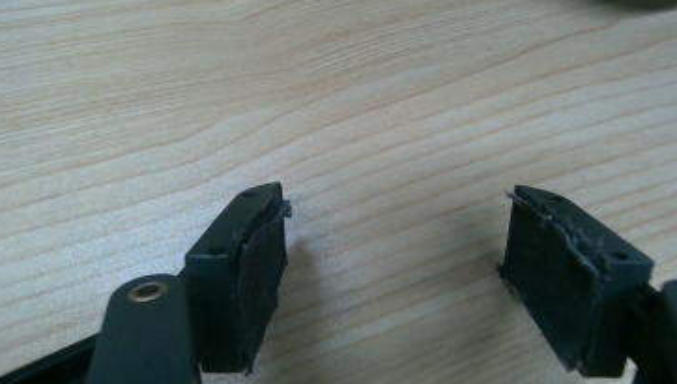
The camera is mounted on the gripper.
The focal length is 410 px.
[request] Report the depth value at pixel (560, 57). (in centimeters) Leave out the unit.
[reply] 14.7
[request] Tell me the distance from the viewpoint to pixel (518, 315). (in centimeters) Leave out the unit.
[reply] 10.4
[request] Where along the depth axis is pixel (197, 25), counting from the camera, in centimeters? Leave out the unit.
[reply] 16.1
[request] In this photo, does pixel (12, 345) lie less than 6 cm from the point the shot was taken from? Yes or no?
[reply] no
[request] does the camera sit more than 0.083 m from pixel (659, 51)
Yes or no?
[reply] yes
